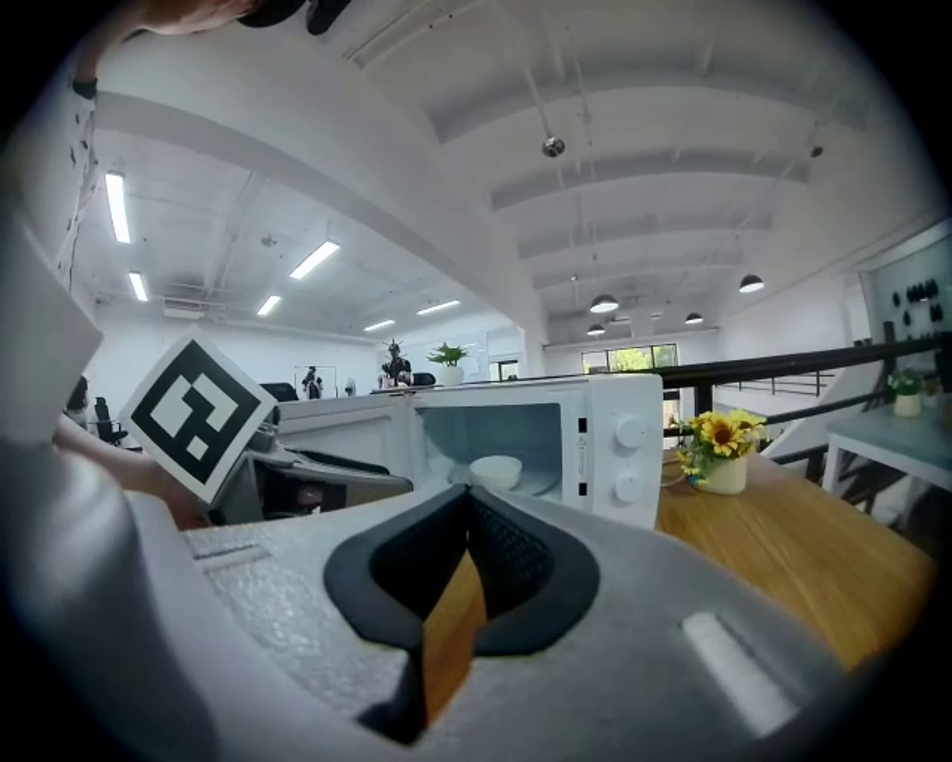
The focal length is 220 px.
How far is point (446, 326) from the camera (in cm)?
572.2
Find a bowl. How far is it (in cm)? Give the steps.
Location: (494, 474)
Edge pixels: (472, 474), (521, 474)
Apparent size = 521 - 472 = 49 px
Real size: about 9.0 cm
Distance = focal length * real size / apparent size = 220 * 9.0 / 49 = 40.4 cm
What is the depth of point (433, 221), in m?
1.784
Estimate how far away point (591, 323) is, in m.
5.504
